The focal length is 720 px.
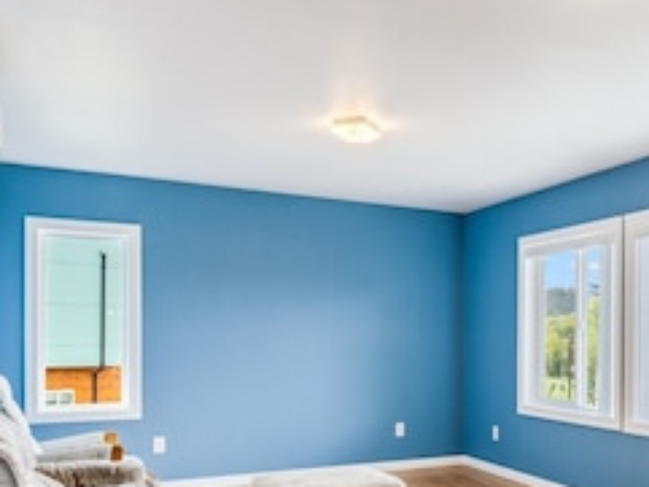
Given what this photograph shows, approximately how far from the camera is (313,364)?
640 cm

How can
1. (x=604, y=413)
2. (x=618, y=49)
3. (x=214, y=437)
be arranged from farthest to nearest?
(x=214, y=437) → (x=604, y=413) → (x=618, y=49)

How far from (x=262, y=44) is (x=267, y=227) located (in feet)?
10.3

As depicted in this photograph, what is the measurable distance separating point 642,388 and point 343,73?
273cm

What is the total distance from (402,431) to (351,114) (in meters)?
3.43

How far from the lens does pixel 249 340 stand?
20.5 feet

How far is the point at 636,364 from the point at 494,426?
200 centimetres

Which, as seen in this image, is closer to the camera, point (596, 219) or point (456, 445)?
point (596, 219)

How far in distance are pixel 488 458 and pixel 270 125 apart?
354 centimetres

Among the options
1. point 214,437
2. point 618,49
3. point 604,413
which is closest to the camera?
point 618,49

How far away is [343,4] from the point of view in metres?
2.90

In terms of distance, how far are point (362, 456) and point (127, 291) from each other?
2330 mm

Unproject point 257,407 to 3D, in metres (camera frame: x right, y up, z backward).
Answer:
(-0.51, -1.38, -6.19)

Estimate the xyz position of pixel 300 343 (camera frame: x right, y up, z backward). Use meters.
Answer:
(-0.16, -0.87, -6.38)

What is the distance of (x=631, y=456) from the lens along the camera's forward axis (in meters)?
4.40

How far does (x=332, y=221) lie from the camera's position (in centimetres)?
661

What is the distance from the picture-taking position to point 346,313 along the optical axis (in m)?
6.53

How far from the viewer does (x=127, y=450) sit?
19.1ft

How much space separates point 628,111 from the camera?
374cm

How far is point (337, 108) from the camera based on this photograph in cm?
413

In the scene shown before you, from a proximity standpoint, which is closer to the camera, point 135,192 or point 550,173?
point 550,173

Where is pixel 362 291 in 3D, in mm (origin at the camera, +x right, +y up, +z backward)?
(377, -451, -6598)

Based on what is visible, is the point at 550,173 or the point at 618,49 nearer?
the point at 618,49
